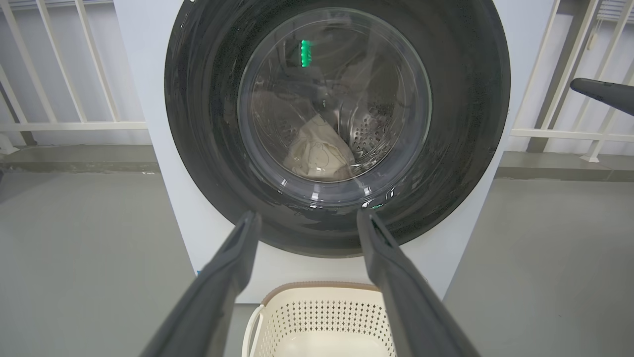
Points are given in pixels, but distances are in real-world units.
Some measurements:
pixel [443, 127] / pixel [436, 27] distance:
12.8cm
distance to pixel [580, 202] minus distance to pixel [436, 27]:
74.6cm
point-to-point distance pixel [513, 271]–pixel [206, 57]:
90.1cm
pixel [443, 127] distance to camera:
33.5cm
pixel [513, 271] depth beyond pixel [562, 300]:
8.9cm
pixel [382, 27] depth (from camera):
30.1cm
